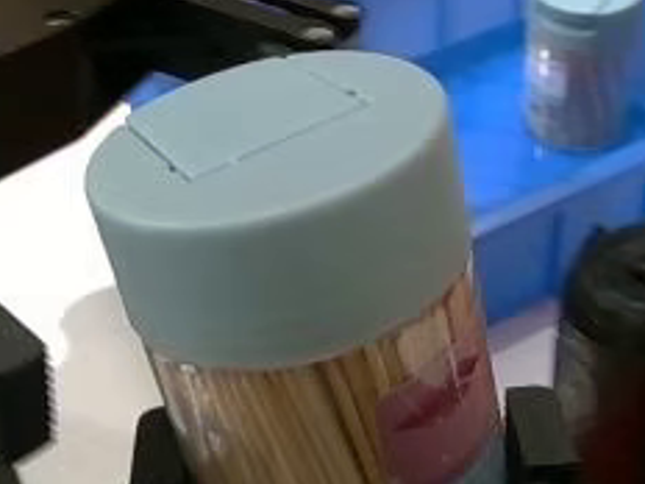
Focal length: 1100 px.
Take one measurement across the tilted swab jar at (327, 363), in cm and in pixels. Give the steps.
Real size ~ 4.1 cm
Edges: (163, 392), (486, 336)
Apparent size = sqrt((486 - 163)**2 + (392 - 336)**2) = 328 px
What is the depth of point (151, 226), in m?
0.123
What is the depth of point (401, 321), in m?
0.126
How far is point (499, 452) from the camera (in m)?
0.146
